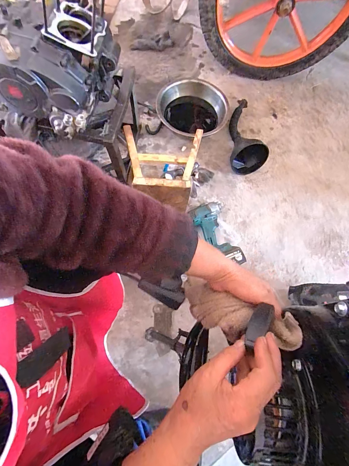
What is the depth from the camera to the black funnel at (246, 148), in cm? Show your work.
Edge pixels: (238, 100), (265, 162)
True size across the line of sight ≈ 27.4 cm
Size in pixels = √((265 - 238)² + (162 - 100)²) = 68 px
Focal length ≈ 230 px
Depth = focal length · true size / size in pixels = 230 · 27.4 / 68 = 92.7 cm
